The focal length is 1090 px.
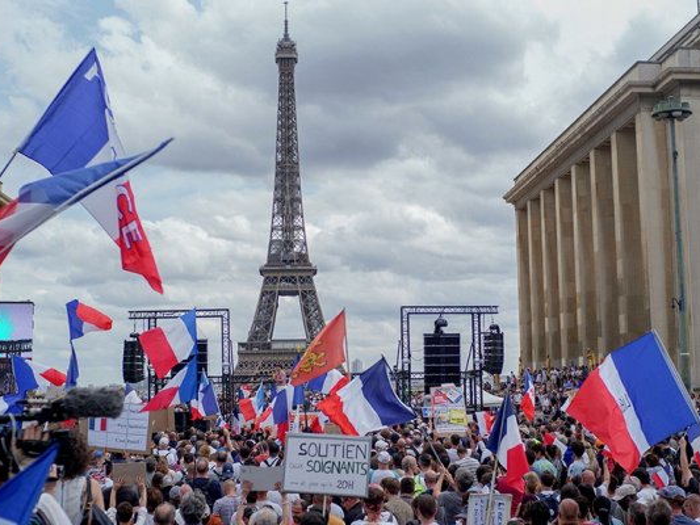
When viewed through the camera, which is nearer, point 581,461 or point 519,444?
point 519,444

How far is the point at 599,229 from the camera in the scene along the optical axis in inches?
2209

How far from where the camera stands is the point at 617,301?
5519 centimetres

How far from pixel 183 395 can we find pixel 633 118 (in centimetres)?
3641

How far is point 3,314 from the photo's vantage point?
51.3 m

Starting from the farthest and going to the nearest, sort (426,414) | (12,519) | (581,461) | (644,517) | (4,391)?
(4,391)
(426,414)
(581,461)
(644,517)
(12,519)

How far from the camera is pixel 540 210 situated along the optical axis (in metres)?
72.1

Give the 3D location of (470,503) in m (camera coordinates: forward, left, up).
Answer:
(8.93, -0.99, -1.98)

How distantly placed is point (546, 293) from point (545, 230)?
13.5 feet

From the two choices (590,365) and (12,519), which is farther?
(590,365)

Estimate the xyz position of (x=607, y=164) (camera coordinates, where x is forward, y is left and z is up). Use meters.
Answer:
(56.29, -13.31, 5.06)

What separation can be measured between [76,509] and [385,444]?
37.5 ft

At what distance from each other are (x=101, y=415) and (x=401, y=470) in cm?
912

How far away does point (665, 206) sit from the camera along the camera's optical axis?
48.3m

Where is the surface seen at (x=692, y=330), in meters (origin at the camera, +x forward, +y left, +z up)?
(45.72, -14.40, -2.84)

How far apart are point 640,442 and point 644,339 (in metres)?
0.99

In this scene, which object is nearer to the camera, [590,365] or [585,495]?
[585,495]

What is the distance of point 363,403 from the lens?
14.4 metres

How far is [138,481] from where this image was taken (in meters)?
11.3

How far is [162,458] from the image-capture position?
14034 millimetres

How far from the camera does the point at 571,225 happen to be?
63446 millimetres

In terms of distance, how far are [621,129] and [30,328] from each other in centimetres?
2998

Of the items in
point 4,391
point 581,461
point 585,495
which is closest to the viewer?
point 585,495
